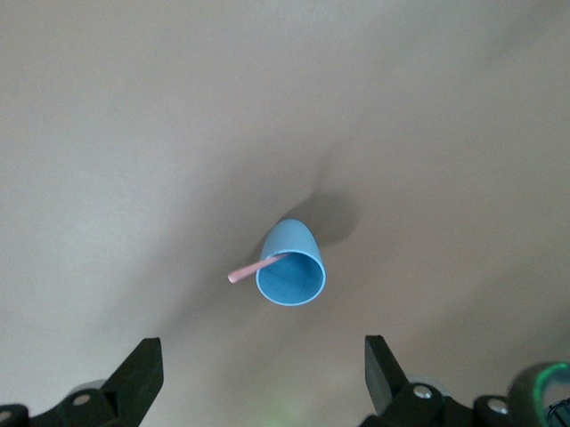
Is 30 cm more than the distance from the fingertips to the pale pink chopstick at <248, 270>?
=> yes
